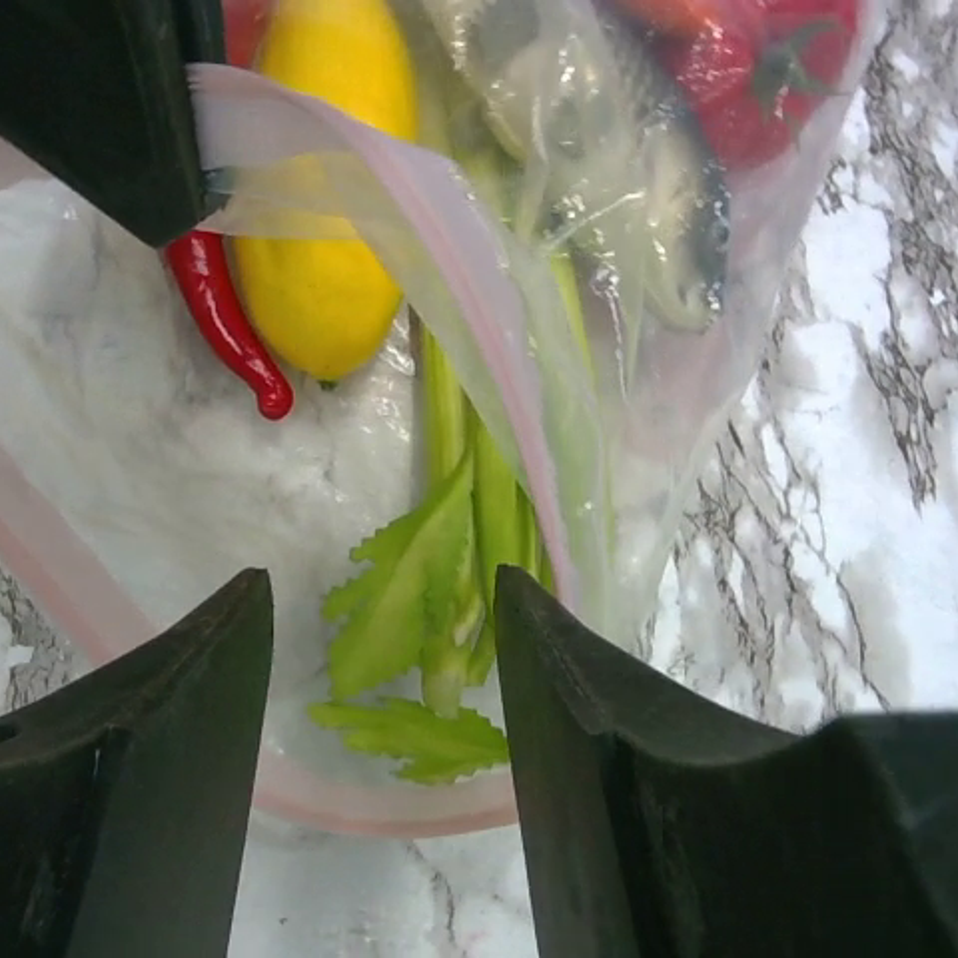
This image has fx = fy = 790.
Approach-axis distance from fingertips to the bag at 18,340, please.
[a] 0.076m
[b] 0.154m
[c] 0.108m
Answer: [c]
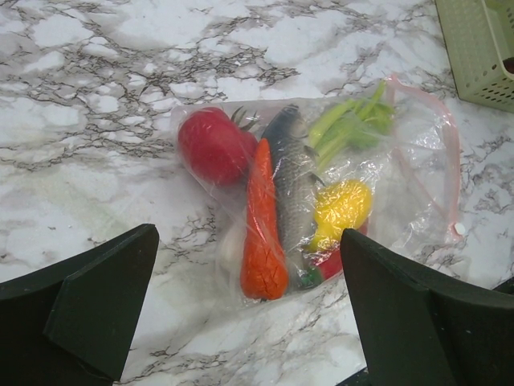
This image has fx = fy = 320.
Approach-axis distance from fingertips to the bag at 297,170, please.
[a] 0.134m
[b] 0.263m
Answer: [a]
